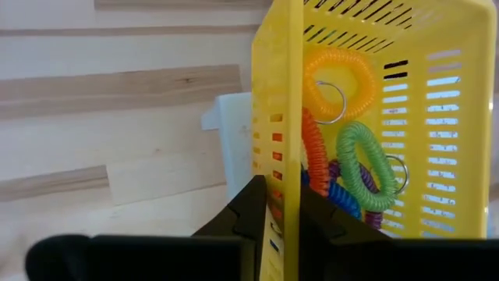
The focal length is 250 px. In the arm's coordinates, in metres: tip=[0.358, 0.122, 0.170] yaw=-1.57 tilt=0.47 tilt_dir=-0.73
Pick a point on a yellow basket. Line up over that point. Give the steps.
Yellow basket: at (430, 36)
Going straight down, the gripper lands at: (243, 171)
Offset right in the picture ≈ 0.106 m
Offset up in the picture ≈ 0.081 m
Picture right, in the arm's axes = (cos(yaw), sin(yaw)) = (cos(-1.57), sin(-1.57)) = (0.001, -1.000)
Picture up, in the arm's axes = (-sin(yaw), cos(yaw)) = (1.000, 0.001)
Move = offset right × picture right + offset up × picture up = 0.106 × (0.001, -1.000) + 0.081 × (1.000, 0.001) = (0.081, -0.106) m
Goal = tip + move = (0.358, 0.122) + (0.081, -0.106) = (0.439, 0.016) m
Distance to move = √(0.081² + (-0.106)²) = 0.133 m
Lined up already (within 0.02 m)? 0.133 ≥ 0.02, so no
